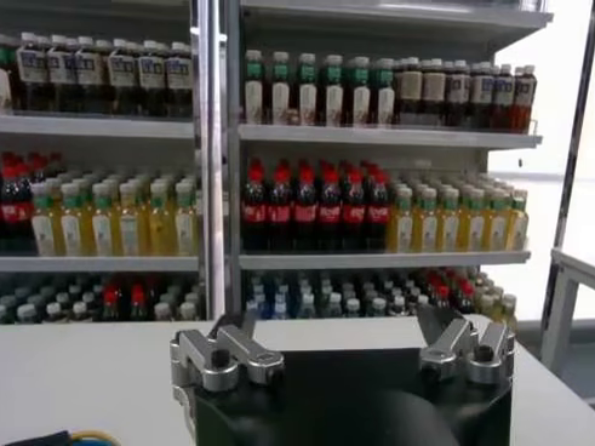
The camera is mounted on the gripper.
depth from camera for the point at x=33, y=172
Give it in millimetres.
1157

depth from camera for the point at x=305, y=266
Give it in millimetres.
1138

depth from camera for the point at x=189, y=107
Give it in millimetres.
1114

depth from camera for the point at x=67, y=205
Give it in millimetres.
1109

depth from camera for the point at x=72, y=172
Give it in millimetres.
1249

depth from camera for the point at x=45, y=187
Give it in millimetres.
1105

